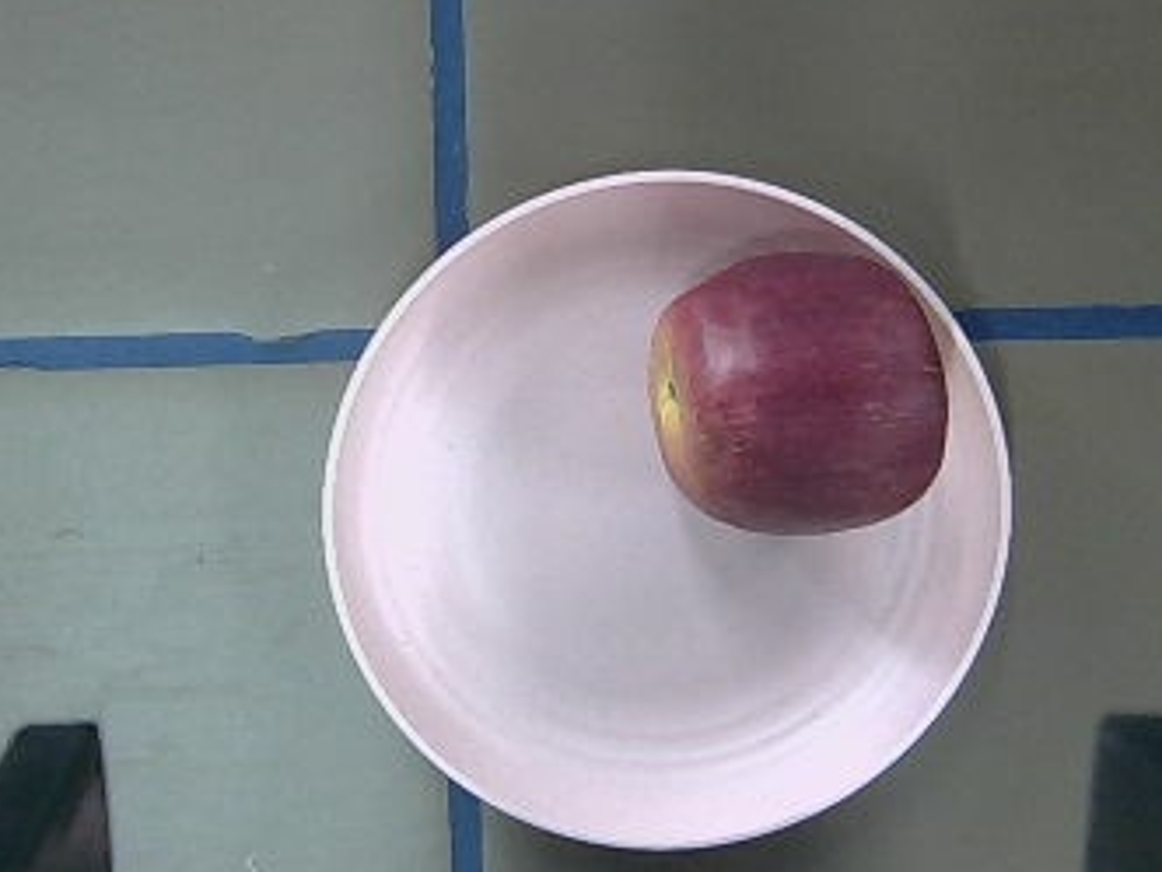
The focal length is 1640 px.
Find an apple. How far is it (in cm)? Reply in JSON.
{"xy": [799, 397], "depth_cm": 41.2}
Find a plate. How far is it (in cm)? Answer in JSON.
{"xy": [488, 621], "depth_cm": 49.3}
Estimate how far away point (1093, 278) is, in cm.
49.1
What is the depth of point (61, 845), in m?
0.129
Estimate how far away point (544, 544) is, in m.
0.493
